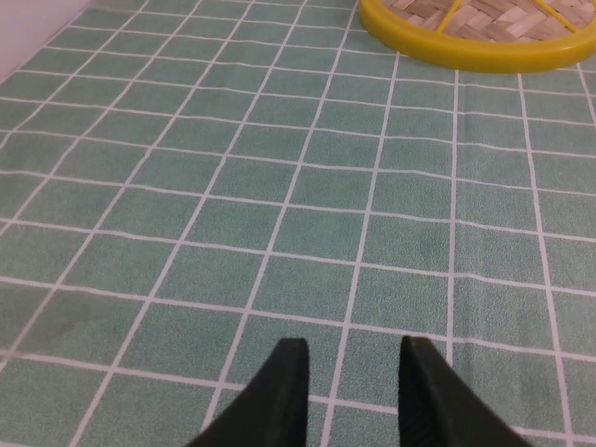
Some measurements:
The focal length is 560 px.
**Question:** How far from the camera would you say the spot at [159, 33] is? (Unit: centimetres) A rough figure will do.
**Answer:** 48

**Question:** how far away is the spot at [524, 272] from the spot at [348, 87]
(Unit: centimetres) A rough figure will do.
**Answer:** 20

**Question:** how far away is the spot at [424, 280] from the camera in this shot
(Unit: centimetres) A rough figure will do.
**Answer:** 27

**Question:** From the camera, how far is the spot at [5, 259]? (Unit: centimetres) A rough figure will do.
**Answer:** 29

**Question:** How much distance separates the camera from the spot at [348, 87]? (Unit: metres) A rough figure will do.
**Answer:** 0.41

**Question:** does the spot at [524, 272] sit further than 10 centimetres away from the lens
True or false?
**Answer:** true

